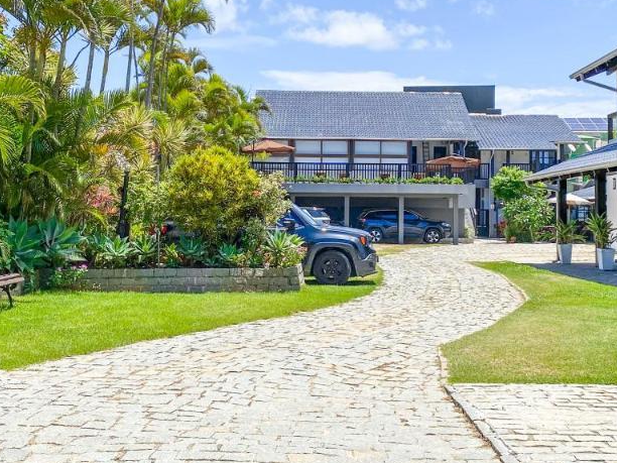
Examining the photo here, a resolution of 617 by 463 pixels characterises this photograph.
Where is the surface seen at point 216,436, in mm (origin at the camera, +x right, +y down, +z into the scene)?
(-586, 1294, 4949)

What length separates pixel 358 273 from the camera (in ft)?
48.7

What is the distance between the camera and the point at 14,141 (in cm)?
1184

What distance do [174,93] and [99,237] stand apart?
16.0 m

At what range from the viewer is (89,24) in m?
13.0

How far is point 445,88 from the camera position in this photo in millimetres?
59014

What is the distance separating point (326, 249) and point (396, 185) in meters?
22.3

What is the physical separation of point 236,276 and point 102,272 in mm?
2258

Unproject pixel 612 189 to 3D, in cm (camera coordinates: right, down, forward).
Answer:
(1136, -160, 2803)

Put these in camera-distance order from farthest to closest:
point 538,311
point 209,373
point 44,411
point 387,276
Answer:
point 387,276, point 538,311, point 209,373, point 44,411

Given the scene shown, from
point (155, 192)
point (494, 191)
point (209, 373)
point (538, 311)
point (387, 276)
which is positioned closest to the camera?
point (209, 373)

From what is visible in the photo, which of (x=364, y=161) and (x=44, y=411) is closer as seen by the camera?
(x=44, y=411)

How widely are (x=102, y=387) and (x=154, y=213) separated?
7961mm

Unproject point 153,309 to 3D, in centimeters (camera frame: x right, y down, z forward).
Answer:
(-213, 105, 1058)

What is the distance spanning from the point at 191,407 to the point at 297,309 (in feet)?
18.1

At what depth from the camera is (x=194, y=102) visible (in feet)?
86.1

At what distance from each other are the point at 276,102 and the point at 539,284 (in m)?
34.6

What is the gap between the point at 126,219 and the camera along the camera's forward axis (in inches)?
579

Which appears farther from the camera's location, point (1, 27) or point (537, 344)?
point (1, 27)

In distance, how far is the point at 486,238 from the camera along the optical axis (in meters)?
42.2

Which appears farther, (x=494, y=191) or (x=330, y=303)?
(x=494, y=191)

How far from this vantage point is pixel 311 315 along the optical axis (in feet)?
35.0

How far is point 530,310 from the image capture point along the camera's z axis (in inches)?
436
